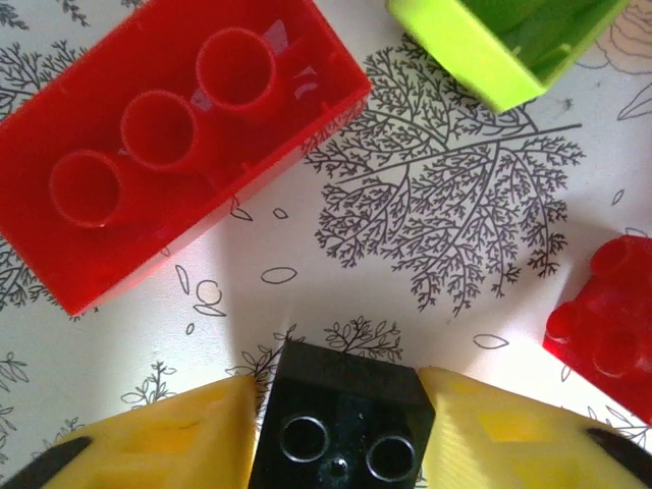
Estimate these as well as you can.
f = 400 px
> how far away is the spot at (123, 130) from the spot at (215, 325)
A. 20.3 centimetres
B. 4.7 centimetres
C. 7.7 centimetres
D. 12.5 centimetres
B
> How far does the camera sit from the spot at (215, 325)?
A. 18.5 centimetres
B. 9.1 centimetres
B
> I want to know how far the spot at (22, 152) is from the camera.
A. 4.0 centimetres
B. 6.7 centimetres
B
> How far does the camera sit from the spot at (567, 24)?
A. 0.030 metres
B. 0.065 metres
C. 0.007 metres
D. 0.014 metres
B
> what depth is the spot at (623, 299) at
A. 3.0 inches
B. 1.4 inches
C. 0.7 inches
A
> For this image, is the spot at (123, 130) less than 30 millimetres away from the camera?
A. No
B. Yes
A
